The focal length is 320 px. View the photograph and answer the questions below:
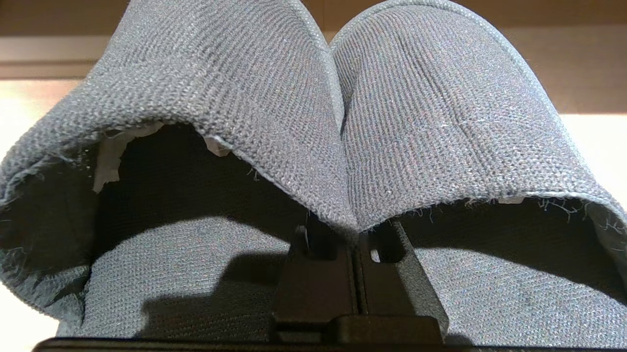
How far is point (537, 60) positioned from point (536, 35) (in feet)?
0.267

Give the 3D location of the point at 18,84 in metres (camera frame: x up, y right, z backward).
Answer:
(0.248, -0.766, -0.806)

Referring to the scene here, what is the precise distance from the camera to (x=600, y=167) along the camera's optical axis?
0.731 meters

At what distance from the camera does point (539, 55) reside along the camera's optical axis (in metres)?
0.835

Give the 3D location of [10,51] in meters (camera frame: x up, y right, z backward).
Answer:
(0.310, -0.731, -0.751)

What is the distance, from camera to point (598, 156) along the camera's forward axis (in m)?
0.741

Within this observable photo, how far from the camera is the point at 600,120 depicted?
2.530ft

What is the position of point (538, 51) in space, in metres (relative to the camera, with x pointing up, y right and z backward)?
(0.347, 0.596, -0.840)

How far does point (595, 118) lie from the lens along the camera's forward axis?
773 millimetres

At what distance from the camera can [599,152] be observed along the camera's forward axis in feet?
2.439

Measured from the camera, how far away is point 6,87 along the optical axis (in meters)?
0.803

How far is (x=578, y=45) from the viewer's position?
845mm

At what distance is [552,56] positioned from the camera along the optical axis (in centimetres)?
83.4
